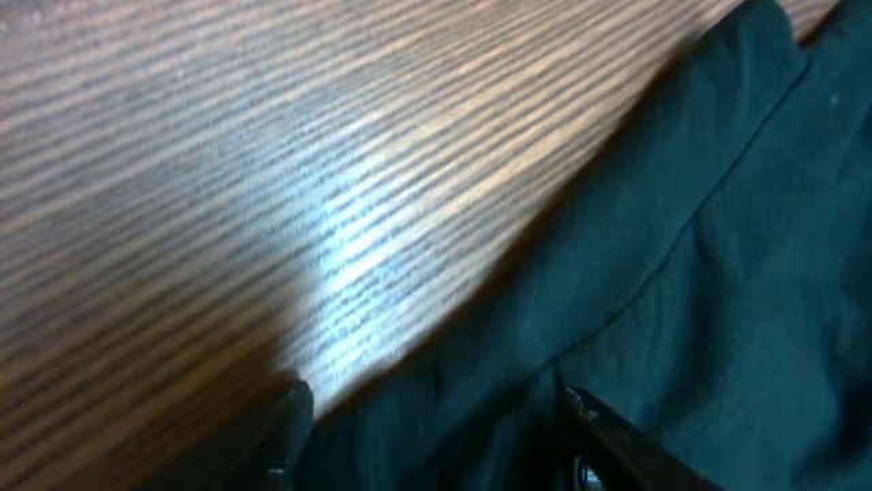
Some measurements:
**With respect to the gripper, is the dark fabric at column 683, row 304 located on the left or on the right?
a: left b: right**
b

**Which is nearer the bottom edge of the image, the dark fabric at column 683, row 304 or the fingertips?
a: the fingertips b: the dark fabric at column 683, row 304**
a

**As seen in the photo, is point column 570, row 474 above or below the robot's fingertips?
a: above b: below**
b

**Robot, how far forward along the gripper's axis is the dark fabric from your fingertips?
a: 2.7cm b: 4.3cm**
b

